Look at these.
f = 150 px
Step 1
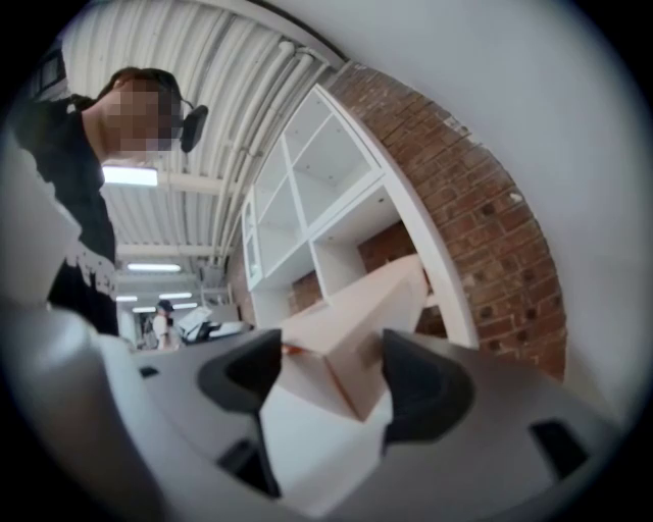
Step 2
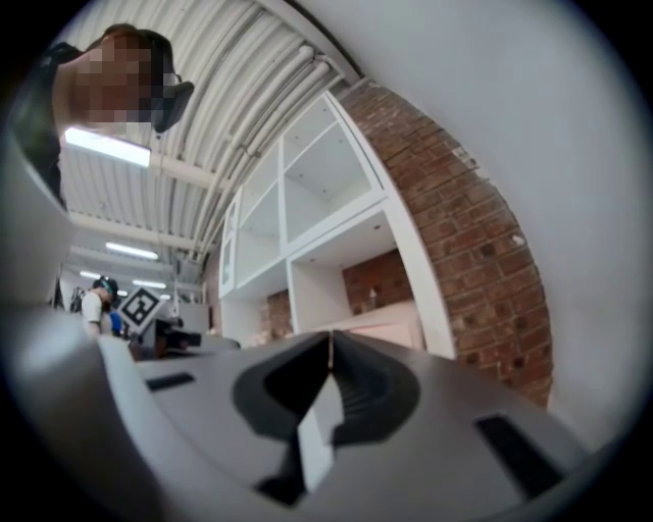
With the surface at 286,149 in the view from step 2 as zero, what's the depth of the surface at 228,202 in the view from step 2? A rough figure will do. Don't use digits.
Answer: Forty-four inches.
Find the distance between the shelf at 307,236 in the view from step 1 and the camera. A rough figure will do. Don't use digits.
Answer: Eighteen inches.
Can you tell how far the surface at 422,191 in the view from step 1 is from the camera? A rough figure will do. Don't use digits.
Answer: Nineteen inches.
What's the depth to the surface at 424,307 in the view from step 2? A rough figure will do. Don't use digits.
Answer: Seven inches.
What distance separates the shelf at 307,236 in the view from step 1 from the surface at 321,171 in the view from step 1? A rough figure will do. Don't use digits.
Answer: Thirteen inches.
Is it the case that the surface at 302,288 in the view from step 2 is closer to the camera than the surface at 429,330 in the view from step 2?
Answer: No.
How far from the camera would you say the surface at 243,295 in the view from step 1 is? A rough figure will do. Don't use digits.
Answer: Ninety inches.
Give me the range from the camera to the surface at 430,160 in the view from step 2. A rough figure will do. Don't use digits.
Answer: Eighteen inches.
